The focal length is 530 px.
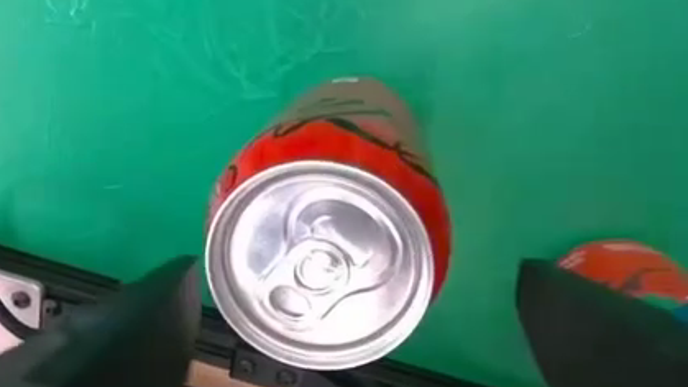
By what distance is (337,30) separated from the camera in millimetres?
221

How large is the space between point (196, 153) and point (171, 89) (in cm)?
3.0

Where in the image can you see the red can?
(327, 222)

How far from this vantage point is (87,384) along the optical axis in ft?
0.198

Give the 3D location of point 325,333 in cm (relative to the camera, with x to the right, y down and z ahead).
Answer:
(-0.4, 3.1, 11.8)

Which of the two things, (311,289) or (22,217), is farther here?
(22,217)

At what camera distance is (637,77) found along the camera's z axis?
222 mm

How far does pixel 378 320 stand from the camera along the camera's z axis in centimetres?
11.6

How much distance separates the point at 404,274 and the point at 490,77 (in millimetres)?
137

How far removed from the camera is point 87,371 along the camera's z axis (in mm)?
60

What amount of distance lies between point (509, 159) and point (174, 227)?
15.7 cm

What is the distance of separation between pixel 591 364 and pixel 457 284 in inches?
6.80

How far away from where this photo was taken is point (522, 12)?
21.6 centimetres

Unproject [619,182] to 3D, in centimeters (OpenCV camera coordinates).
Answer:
(11.9, -0.5, 23.7)

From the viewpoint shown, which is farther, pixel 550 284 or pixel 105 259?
pixel 105 259

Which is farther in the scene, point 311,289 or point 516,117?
point 516,117

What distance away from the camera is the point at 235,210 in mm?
110

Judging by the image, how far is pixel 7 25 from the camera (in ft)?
0.735
